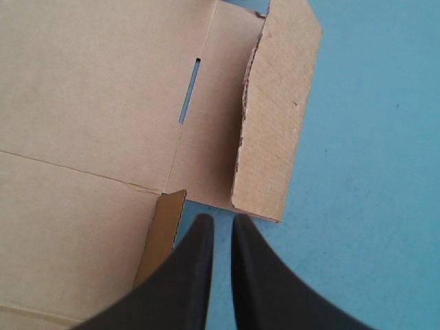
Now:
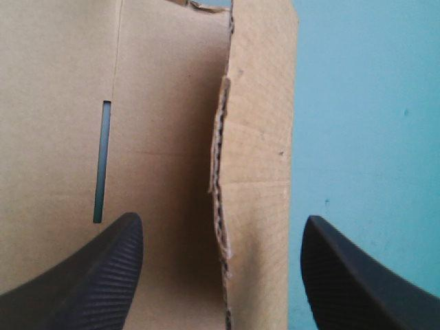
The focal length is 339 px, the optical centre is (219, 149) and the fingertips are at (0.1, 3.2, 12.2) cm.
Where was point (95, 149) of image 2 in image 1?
[187, 83]
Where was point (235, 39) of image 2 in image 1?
[267, 16]
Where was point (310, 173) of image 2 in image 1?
[317, 129]
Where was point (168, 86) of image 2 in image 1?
[233, 56]
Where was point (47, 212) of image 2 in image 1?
[156, 109]
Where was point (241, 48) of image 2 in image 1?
[272, 23]
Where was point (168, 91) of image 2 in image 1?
[232, 58]
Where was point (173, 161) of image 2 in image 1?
[228, 98]
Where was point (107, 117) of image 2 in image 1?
[197, 67]
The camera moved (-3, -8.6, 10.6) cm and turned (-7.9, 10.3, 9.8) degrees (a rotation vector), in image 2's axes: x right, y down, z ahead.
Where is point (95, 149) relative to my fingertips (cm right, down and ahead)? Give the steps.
Match in image 1: (187, 83)
Lens distortion: small
Corrected for the turn = (187, 83) rotated by (7.9, -10.3, -9.8) degrees = (106, 42)
Shift in y = 42 - 149 = -107 px
Pixels from centre = 42 - 149 = -107 px
Depth = (focal length × move down - pixels from centre × move ahead) / shift = (339 × (-8.6) - (-107) × 10.6) / (-107) = (-2915.4 - (-1134.2)) / (-107) = -1781.2 / (-107) = 16.6 cm
Right of the camera = (x - centre x) × depth / focal length = (95 - 219) × 16.6 / 339 = -6.1 cm
Down from the camera = (y - centre y) × depth / focal length = (149 - 149) × 16.6 / 339 = 0.0 cm
Offset = (right, down, depth) - fingertips = (-6.1, 0.0, 16.6) - (0.1, 3.2, 12.2) = (-6.2, -3.2, 4.4) cm
Between the fingers? no
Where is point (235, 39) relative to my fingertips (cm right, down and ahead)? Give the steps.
Match in image 1: (267, 16)
Lens distortion: small
Corrected for the turn = (267, 16) rotated by (7.9, -10.3, -9.8) degrees = (178, -42)
Shift in y = -42 - 39 = -81 px
Pixels from centre = -42 - 149 = -191 px
Depth = (focal length × move down - pixels from centre × move ahead) / shift = (339 × (-8.6) - (-191) × 10.6) / (-81) = (-2915.4 - (-2024.6)) / (-81) = -890.8 / (-81) = 11.0 cm
Right of the camera = (x - centre x) × depth / focal length = (235 - 219) × 11.0 / 339 = 0.5 cm
Down from the camera = (y - centre y) × depth / focal length = (39 - 149) × 11.0 / 339 = -3.6 cm
Offset = (right, down, depth) - fingertips = (0.5, -3.6, 11.0) - (0.1, 3.2, 12.2) = (0.4, -6.8, -1.2) cm
Between the fingers? no
